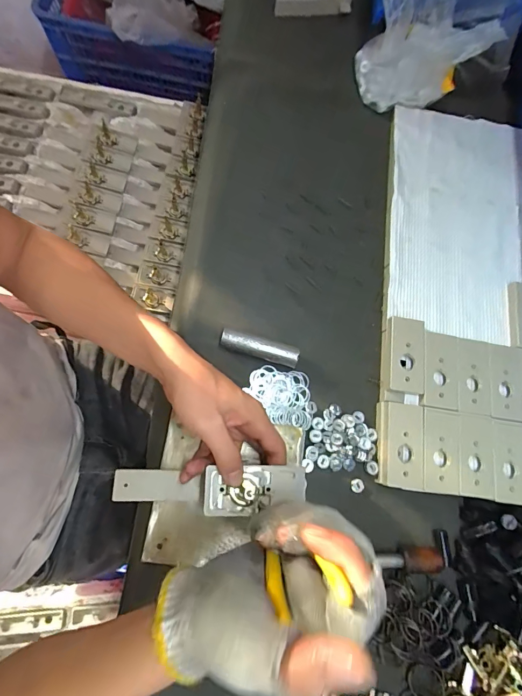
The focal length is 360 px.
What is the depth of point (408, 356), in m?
0.430
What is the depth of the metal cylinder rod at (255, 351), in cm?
43.3
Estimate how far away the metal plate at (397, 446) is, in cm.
41.5
